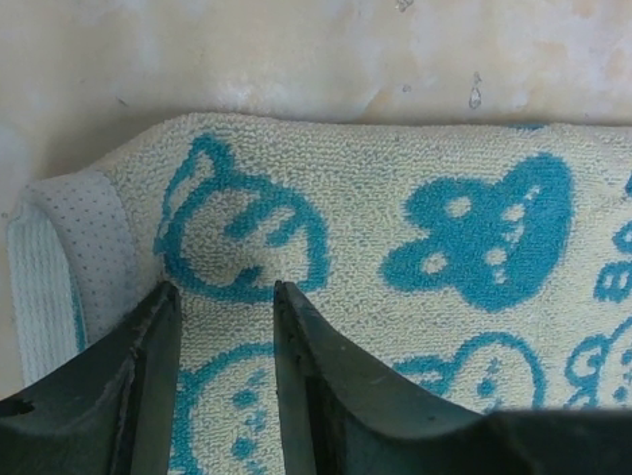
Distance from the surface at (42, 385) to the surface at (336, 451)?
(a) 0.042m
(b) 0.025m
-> a
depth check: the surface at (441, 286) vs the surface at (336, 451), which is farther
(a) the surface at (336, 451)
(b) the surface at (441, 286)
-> b
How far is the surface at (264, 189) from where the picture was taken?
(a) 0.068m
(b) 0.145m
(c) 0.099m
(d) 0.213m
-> b
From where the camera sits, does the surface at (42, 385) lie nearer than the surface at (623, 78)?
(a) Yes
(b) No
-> a
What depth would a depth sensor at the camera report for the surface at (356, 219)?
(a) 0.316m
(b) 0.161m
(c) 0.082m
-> b
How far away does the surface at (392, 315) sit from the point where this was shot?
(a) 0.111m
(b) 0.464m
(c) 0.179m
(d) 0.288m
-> c
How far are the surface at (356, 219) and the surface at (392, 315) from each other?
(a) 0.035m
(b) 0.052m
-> a
